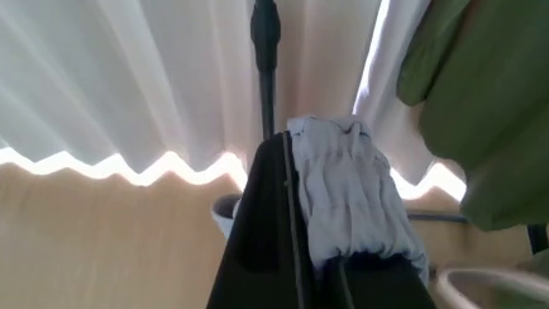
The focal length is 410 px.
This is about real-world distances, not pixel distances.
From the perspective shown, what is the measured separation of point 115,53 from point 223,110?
10.94 inches

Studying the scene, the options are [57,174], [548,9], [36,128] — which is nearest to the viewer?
[548,9]

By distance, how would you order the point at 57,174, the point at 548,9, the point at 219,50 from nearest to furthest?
1. the point at 548,9
2. the point at 219,50
3. the point at 57,174

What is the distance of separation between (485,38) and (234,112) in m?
0.568

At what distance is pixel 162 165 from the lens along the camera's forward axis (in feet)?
4.229

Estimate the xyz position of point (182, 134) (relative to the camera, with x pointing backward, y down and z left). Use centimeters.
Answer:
(-104.0, -5.0, 23.6)

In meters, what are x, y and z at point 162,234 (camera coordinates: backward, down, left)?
(-1.220, 0.239, 0.339)

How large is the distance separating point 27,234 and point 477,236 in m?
1.342

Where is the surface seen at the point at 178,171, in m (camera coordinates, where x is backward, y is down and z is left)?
(-1.301, 0.053, 0.307)

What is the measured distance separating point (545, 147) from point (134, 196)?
1086 mm

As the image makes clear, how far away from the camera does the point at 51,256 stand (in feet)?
3.941

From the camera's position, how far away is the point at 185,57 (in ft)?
2.647

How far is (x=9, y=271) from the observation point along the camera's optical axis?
1184 millimetres

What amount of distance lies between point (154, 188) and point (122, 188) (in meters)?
0.106

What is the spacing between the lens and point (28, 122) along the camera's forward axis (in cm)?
107.3

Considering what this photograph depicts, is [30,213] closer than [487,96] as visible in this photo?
No

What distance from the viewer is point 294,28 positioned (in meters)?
0.748

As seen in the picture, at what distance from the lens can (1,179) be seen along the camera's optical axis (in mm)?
1319

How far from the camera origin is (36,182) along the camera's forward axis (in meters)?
1.308

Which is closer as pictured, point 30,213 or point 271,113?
point 271,113

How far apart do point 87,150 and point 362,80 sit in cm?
81.3

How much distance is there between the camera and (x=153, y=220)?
1.241 metres

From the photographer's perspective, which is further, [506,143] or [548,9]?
[506,143]
